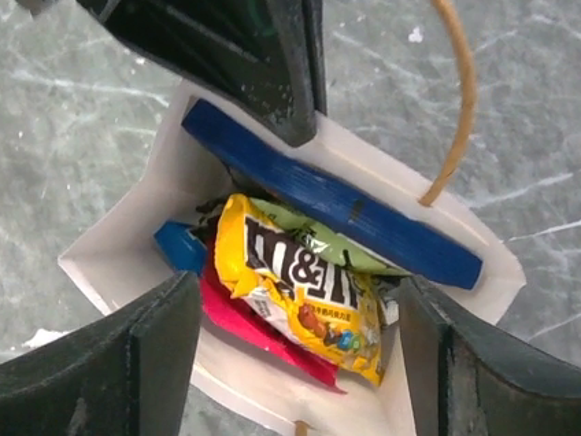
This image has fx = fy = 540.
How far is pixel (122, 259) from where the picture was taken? 22.6 cm
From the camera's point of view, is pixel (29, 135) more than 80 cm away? No
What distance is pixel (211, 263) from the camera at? 24.2 cm
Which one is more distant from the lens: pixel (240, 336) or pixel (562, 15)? Pixel (562, 15)
